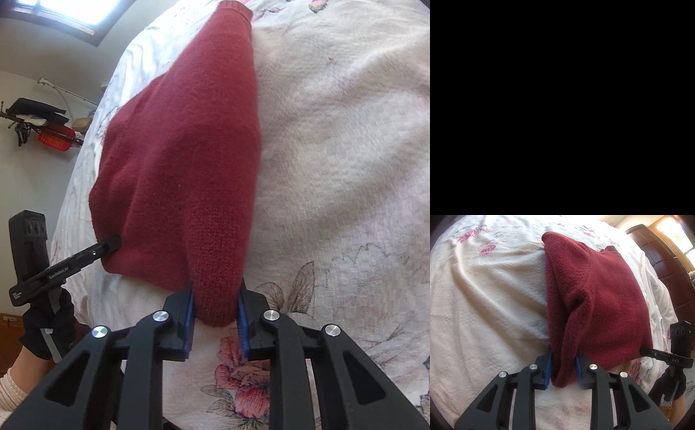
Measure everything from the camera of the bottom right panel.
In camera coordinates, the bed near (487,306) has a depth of 10.4 cm.
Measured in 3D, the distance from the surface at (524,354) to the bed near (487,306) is 7.9 cm.
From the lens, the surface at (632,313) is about 15.7 cm away.
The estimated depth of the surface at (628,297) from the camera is 16.6 cm.
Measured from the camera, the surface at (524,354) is 11.1 cm away.
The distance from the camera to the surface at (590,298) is 10.4 cm.
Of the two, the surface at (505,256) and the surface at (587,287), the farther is the surface at (505,256).
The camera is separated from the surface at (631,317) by 15.4 cm.
